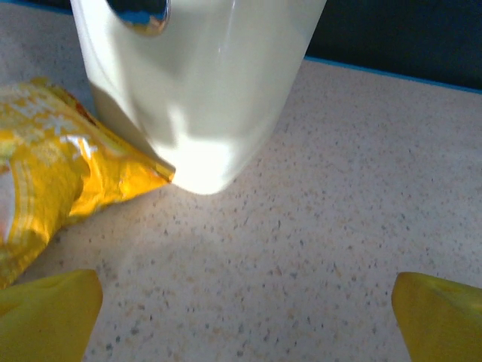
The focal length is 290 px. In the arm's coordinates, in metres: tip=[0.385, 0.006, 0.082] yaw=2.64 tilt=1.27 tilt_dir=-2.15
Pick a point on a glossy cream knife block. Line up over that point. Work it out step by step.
Glossy cream knife block: at (198, 83)
Going straight down, the gripper lands at: (212, 352)
Gap right in the picture ≈ -0.028 m
Gap up in the picture ≈ 0.101 m
Picture right, in the arm's axes = (cos(yaw), sin(yaw)) = (cos(2.64), sin(2.64)) = (-0.877, 0.481)
Picture up, in the arm's axes = (-sin(yaw), cos(yaw)) = (-0.481, -0.877)
Move = gap right * picture right + gap up * picture up = -0.028 * (-0.877, 0.481) + 0.101 * (-0.481, -0.877) = (-0.024, -0.102) m
New position = tip + move = (0.385, 0.006) + (-0.024, -0.102) = (0.361, -0.096) m
Length of the move = sqrt((-0.024)^2 + (-0.102)^2) = 0.105 m
Lined up before the move (within 0.02 m)? 0.105 >= 0.02, so no
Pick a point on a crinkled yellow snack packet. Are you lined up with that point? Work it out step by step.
Crinkled yellow snack packet: at (55, 188)
Going straight down, the gripper lands at: (212, 352)
Gap right in the picture ≈ -0.087 m
Gap up in the picture ≈ 0.054 m
Picture right, in the arm's axes = (cos(yaw), sin(yaw)) = (cos(2.64), sin(2.64)) = (-0.877, 0.481)
Picture up, in the arm's axes = (-sin(yaw), cos(yaw)) = (-0.481, -0.877)
Move = gap right * picture right + gap up * picture up = -0.087 * (-0.877, 0.481) + 0.054 * (-0.481, -0.877) = (0.050, -0.089) m
New position = tip + move = (0.385, 0.006) + (0.050, -0.089) = (0.435, -0.083) m
Length of the move = sqrt(0.050^2 + (-0.089)^2) = 0.102 m
Lined up (within 0.02 m)? 0.102 >= 0.02, so no
